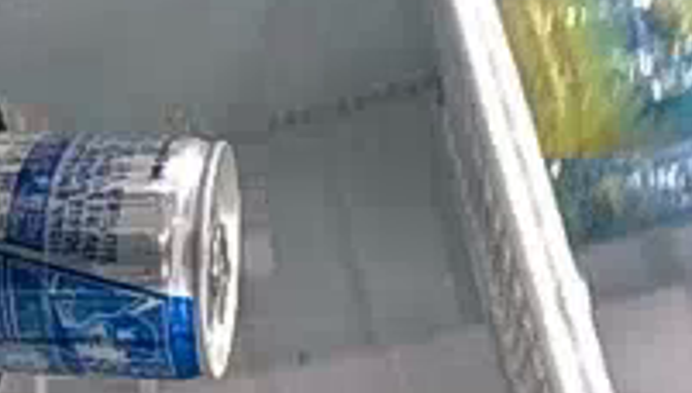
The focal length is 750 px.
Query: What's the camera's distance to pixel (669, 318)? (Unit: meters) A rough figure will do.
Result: 0.54 m.
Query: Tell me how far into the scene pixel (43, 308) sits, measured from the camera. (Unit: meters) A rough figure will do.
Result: 0.13 m.
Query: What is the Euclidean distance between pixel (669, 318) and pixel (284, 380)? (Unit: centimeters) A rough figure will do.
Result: 27 cm.
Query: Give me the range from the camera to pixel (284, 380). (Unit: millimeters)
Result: 570 mm.
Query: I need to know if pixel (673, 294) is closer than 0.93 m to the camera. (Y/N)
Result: Y.
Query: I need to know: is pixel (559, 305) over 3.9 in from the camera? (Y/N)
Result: Y.
